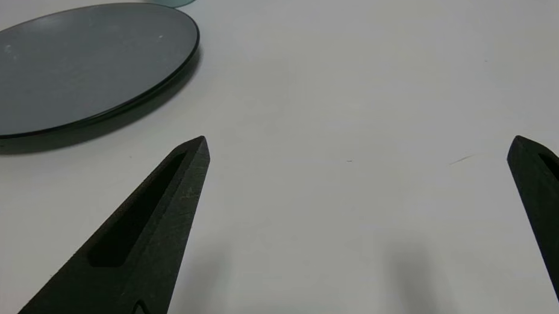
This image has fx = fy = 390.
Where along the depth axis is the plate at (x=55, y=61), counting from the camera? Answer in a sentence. The distance from the camera to the plate at (x=55, y=61) comes out to 0.407 m.
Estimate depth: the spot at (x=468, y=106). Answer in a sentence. Along the camera's viewing axis, the spot at (x=468, y=106) is 0.291 m out.
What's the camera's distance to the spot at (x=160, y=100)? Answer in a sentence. By my estimate, the spot at (x=160, y=100) is 0.345 m from the camera.
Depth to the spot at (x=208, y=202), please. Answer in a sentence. The spot at (x=208, y=202) sits 0.253 m from the camera.
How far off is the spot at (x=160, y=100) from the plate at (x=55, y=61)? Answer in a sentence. The plate at (x=55, y=61) and the spot at (x=160, y=100) are 0.139 m apart.
